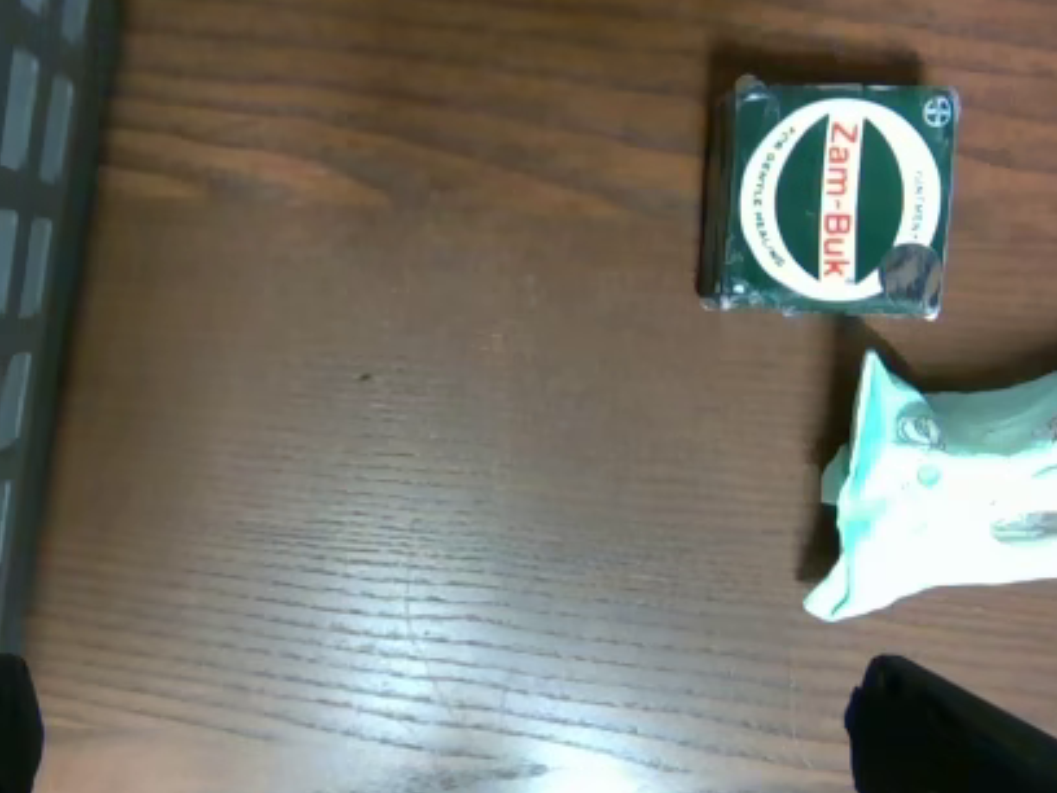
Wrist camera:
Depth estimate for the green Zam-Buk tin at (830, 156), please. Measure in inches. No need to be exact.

9 in.

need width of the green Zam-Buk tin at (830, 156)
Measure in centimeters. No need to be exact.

6 cm.

